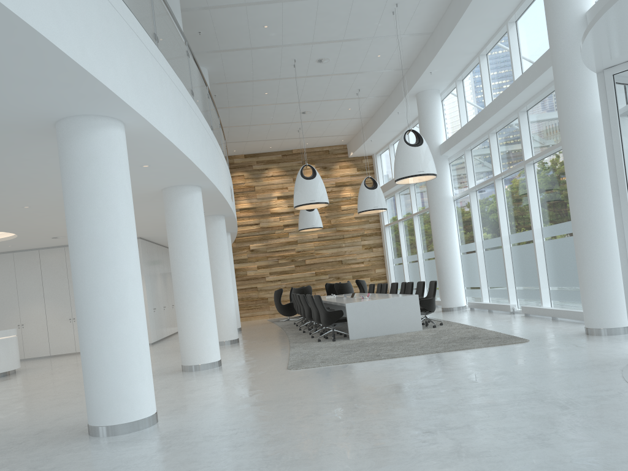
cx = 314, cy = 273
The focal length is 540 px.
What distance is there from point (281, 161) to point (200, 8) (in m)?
11.7

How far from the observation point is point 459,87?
47.0ft

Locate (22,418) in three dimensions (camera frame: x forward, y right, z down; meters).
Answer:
(6.64, -3.56, 1.77)

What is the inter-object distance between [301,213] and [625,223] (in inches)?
547

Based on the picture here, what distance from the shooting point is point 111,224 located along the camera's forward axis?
17.4 feet

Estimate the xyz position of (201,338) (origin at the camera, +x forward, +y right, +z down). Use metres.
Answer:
(9.03, -1.87, 1.08)

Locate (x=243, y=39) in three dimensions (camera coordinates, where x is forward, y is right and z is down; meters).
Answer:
(11.93, -1.54, -5.12)

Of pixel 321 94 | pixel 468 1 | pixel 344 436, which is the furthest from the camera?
pixel 321 94

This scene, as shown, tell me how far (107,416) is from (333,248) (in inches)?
684

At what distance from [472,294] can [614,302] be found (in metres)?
7.67

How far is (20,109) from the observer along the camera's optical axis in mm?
4925

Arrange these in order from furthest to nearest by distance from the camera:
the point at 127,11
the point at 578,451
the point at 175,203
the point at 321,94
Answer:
1. the point at 321,94
2. the point at 175,203
3. the point at 127,11
4. the point at 578,451

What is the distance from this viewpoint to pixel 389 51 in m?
13.5

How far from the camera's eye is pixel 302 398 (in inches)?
232

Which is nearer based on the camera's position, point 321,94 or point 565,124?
point 565,124

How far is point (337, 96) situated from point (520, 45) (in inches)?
251

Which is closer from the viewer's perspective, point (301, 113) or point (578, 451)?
point (578, 451)

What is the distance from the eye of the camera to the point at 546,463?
3.25 metres

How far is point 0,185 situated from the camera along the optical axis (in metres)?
7.64

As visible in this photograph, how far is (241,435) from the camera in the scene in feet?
15.4

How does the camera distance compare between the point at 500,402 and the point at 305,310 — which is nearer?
the point at 500,402

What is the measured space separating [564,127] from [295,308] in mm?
11429

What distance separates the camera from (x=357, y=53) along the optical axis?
13394mm
